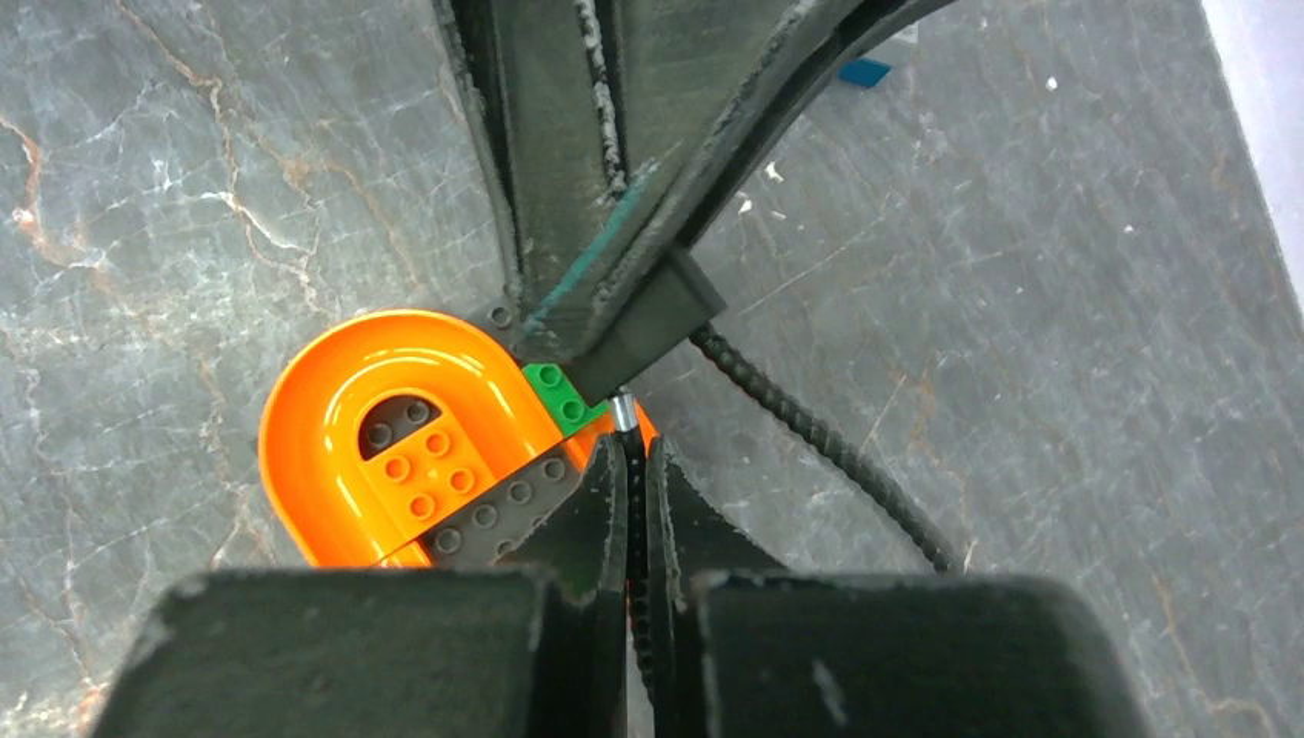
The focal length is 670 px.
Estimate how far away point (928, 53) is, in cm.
37.0
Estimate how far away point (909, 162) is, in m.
0.355
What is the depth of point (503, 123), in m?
0.113
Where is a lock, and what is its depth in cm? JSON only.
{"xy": [665, 320], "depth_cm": 12.5}
